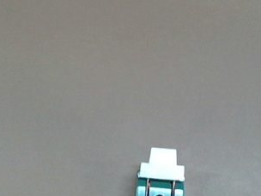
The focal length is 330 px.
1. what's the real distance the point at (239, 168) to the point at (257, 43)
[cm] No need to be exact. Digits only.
15
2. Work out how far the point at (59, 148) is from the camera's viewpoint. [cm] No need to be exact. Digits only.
34
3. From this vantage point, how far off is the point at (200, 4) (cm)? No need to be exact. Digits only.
40
